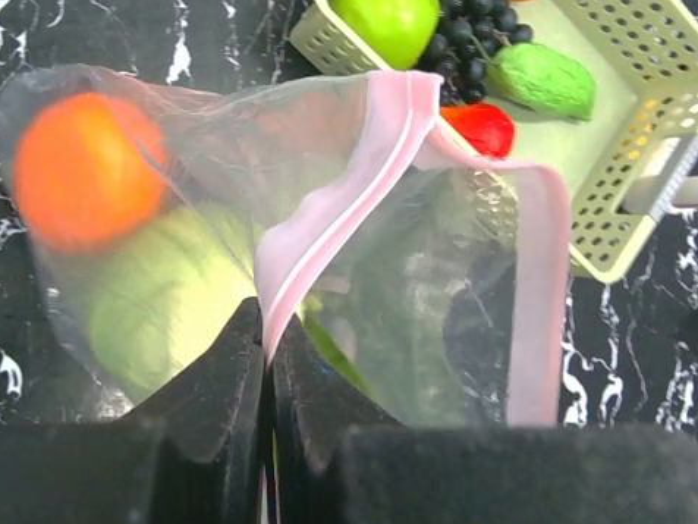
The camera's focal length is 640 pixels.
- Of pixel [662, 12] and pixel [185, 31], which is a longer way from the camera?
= pixel [662, 12]
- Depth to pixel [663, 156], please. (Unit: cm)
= 50.7
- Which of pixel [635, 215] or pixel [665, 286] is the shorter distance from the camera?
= pixel [635, 215]
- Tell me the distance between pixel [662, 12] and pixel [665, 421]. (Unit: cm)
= 35.4
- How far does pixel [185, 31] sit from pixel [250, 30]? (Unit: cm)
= 4.6
